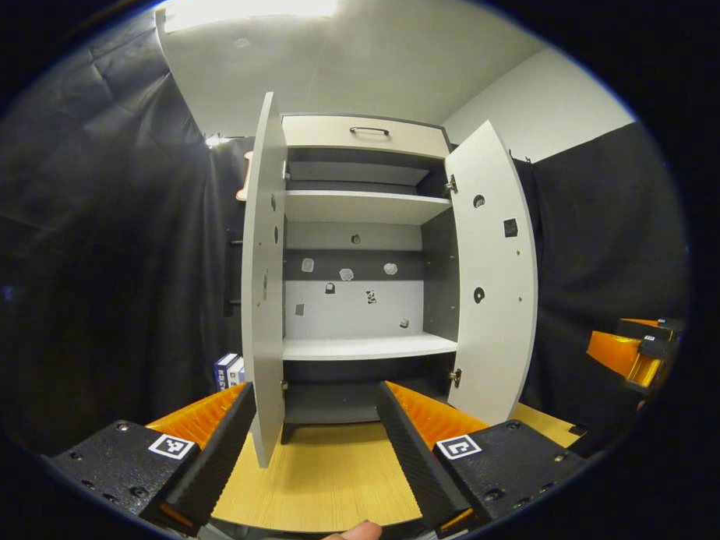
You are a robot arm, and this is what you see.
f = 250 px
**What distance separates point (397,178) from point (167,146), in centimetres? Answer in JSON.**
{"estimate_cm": 82}

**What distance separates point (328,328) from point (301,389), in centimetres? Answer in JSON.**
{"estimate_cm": 26}

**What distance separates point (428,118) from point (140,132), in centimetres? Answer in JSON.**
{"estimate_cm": 247}

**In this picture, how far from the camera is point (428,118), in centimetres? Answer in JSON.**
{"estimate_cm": 202}

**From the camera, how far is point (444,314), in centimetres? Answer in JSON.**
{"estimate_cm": 74}

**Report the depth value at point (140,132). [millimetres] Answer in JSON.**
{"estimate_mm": 382}

